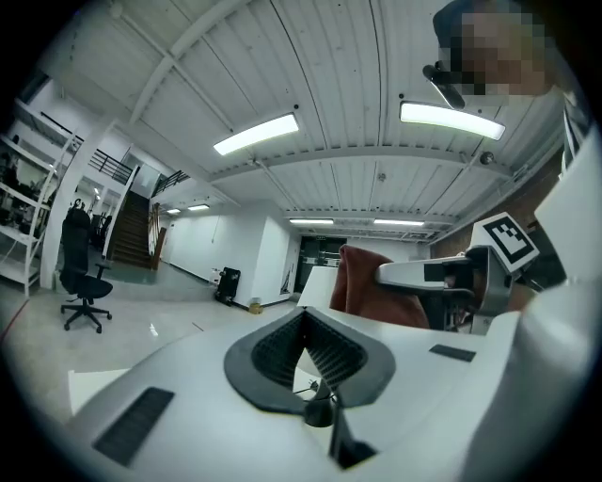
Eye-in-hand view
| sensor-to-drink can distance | drink can not found |
| farther one between the cloth and the surface at (281, 279) | the surface at (281, 279) |
